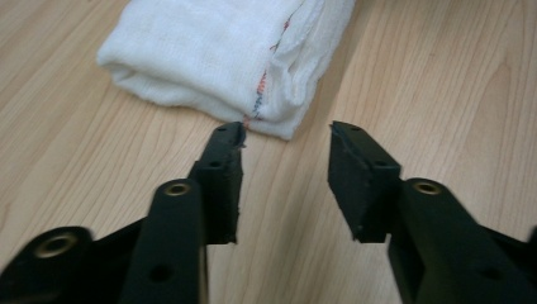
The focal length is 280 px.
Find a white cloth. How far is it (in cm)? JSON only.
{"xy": [226, 57], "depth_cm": 15.6}
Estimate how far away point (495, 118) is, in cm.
14.7
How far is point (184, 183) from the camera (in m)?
0.077
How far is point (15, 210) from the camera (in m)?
0.159
